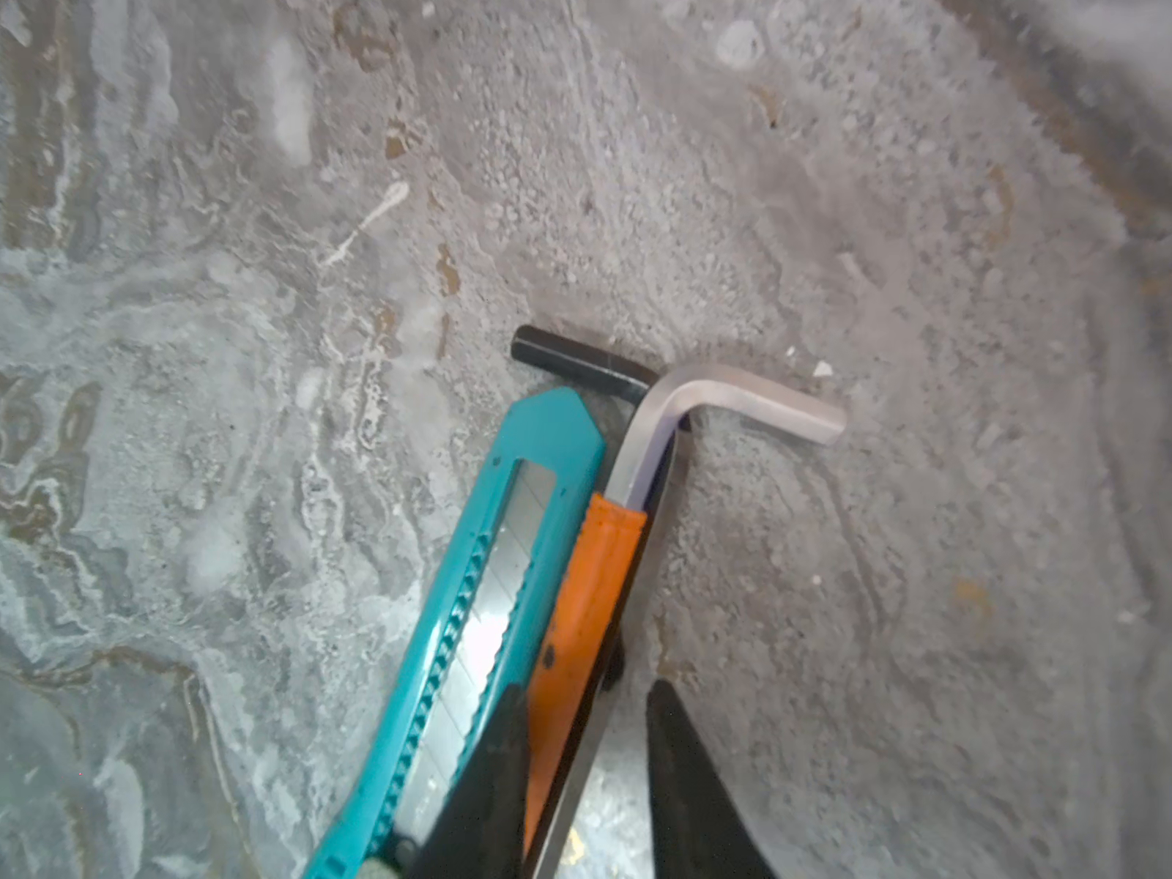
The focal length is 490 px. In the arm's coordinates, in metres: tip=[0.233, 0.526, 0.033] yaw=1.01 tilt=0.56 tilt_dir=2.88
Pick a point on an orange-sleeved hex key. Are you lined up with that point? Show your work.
Orange-sleeved hex key: pixel (584, 594)
Spot straight below the gripper: (579, 707)
Offset right in the image: about 0.001 m
Offset up in the image: about 0.021 m
Image right, in the arm's axes = (cos(yaw), sin(yaw)) = (cos(1.01), sin(1.01)) = (0.532, 0.847)
Image up, in the arm's axes = (-sin(yaw), cos(yaw)) = (-0.847, 0.532)
Move = offset right * image right + offset up * image up = 0.001 * (0.532, 0.847) + 0.021 * (-0.847, 0.532) = (-0.017, 0.012) m
New position = tip + move = (0.233, 0.526) + (-0.017, 0.012) = (0.216, 0.538) m
Distance to move = sqrt((-0.017)^2 + 0.012^2) = 0.021 m
Lined up (within 0.02 m)? 0.021 >= 0.02, so no
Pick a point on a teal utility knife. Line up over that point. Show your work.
Teal utility knife: pixel (477, 609)
Spot straight below the gripper: (579, 707)
Offset right in the image: about -0.025 m
Offset up in the image: about 0.015 m
Image right, in the arm's axes = (cos(yaw), sin(yaw)) = (cos(1.01), sin(1.01)) = (0.532, 0.847)
Image up, in the arm's axes = (-sin(yaw), cos(yaw)) = (-0.847, 0.532)
Move = offset right * image right + offset up * image up = -0.025 * (0.532, 0.847) + 0.015 * (-0.847, 0.532) = (-0.026, -0.013) m
New position = tip + move = (0.233, 0.526) + (-0.026, -0.013) = (0.207, 0.513) m
Distance to move = sqrt((-0.026)^2 + (-0.013)^2) = 0.029 m
Lined up to begin with (within 0.02 m)? 0.029 >= 0.02, so no
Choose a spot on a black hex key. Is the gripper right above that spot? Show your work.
Black hex key: pixel (576, 357)
Spot straight below the gripper: (579, 707)
Offset right in the image: about -0.002 m
Offset up in the image: about 0.067 m
Image right, in the arm's axes = (cos(yaw), sin(yaw)) = (cos(1.01), sin(1.01)) = (0.532, 0.847)
Image up, in the arm's axes = (-sin(yaw), cos(yaw)) = (-0.847, 0.532)
Move = offset right * image right + offset up * image up = -0.002 * (0.532, 0.847) + 0.067 * (-0.847, 0.532) = (-0.058, 0.034) m
New position = tip + move = (0.233, 0.526) + (-0.058, 0.034) = (0.175, 0.560) m
Distance to move = sqrt((-0.058)^2 + 0.034^2) = 0.067 m
Lined up (within 0.02 m)? 0.067 >= 0.02, so no
